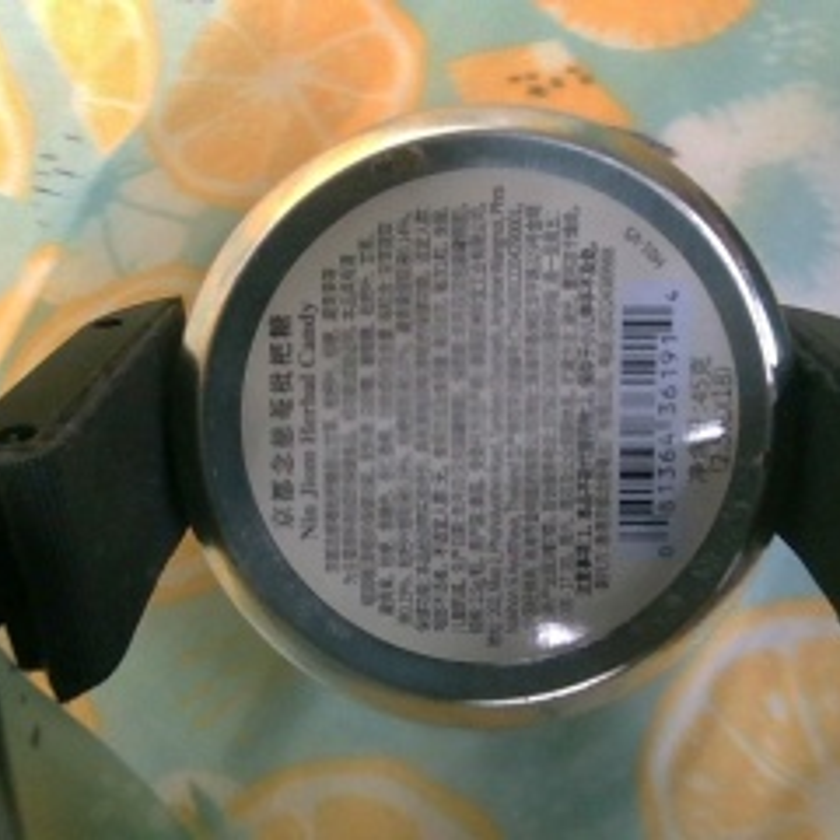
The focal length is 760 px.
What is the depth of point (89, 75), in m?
0.136
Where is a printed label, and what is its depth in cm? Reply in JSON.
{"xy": [488, 428], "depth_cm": 7.6}
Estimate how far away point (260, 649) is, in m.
0.109
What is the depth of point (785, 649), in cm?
10.6
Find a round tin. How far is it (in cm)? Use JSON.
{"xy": [484, 341], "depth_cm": 7.5}
